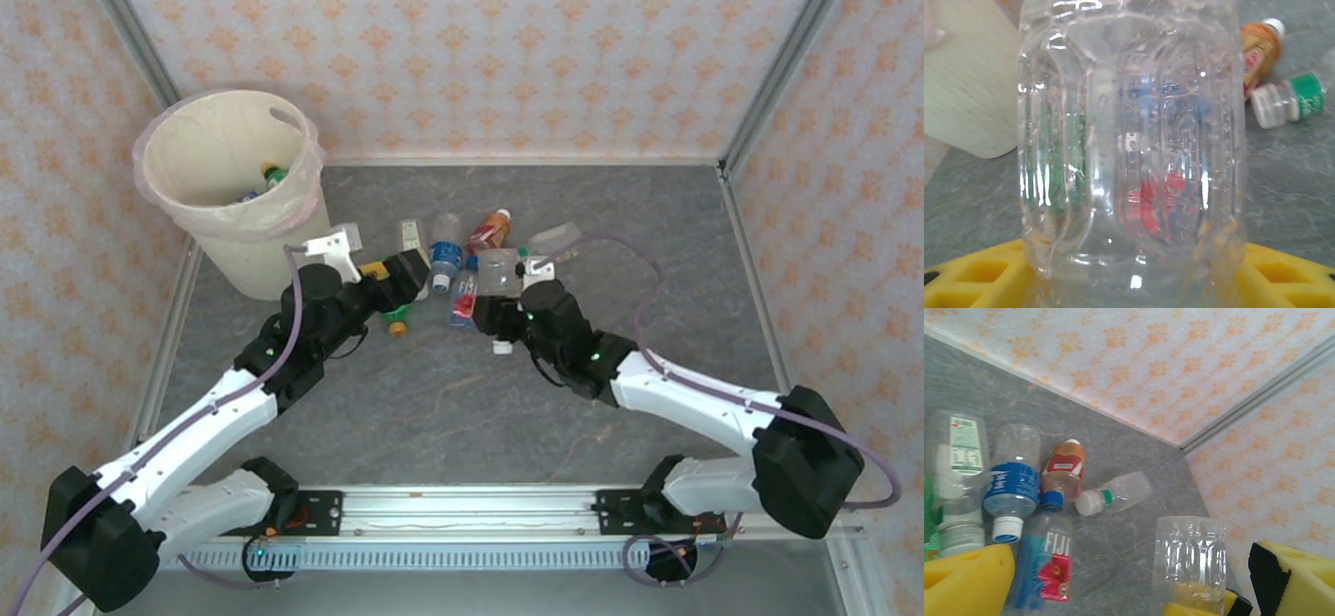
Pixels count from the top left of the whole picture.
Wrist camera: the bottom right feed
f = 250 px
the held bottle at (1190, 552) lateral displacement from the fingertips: Right by 5.2 cm
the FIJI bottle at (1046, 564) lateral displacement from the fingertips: Left by 9.2 cm
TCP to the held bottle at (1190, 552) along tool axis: 9.0 cm
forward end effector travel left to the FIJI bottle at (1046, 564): 13.1 cm
